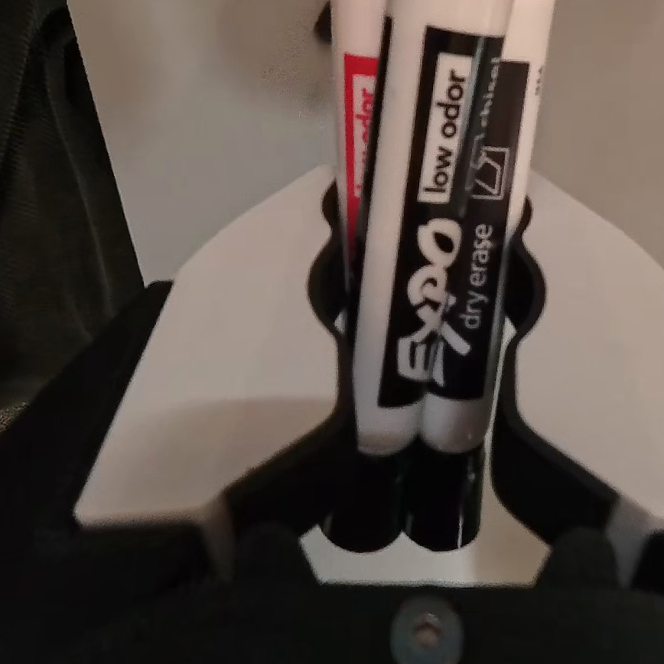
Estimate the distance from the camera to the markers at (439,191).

88 mm.

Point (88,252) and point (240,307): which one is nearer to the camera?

Point (240,307).

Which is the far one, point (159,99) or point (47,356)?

Point (47,356).

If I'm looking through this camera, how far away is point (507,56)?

87 mm.

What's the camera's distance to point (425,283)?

97 mm.

